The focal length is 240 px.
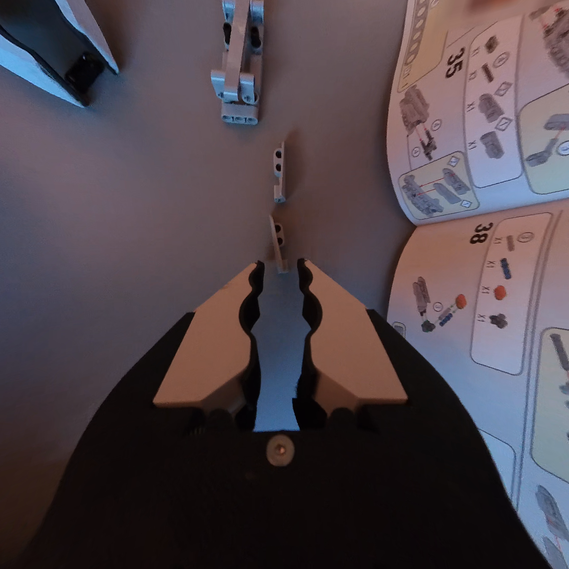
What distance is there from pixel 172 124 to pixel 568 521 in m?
0.265

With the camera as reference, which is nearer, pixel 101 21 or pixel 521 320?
pixel 521 320

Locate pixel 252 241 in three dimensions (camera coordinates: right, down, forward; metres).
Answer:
(-0.021, -0.029, 0.159)

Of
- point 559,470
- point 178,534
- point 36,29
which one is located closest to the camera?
point 178,534

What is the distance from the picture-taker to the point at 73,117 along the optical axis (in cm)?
15.1

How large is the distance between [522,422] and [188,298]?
17.8cm

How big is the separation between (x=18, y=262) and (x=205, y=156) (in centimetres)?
13.8

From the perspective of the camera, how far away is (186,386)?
0.221ft

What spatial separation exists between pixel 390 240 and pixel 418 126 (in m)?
0.064

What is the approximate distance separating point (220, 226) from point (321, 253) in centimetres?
6.9

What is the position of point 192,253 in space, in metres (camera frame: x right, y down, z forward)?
(-0.061, -0.020, 0.158)

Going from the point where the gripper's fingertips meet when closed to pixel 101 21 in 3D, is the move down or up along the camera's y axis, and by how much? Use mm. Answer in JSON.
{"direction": "up", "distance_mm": 151}

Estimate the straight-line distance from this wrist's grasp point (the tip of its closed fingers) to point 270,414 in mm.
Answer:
103

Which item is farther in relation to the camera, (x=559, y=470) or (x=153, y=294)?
(x=153, y=294)

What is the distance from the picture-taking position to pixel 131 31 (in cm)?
15.0

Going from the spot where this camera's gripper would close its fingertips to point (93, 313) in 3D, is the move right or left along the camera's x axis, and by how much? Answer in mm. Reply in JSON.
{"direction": "left", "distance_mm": 124}

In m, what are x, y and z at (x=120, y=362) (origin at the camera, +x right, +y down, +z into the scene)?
(-0.109, 0.052, 0.159)

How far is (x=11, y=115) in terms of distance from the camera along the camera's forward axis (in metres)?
0.150

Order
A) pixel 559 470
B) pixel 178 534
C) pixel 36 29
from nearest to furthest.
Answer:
pixel 178 534, pixel 559 470, pixel 36 29

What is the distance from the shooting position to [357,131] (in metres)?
0.157

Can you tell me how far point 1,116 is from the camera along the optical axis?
0.490ft

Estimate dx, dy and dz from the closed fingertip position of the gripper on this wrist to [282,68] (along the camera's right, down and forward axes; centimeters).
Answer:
(0.0, -12.6, 0.1)

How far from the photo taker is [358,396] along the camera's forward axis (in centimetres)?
6.4

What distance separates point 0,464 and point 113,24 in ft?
0.966

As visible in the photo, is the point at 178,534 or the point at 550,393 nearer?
the point at 178,534

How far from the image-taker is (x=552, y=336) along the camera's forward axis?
0.091 meters

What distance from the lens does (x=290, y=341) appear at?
0.532ft
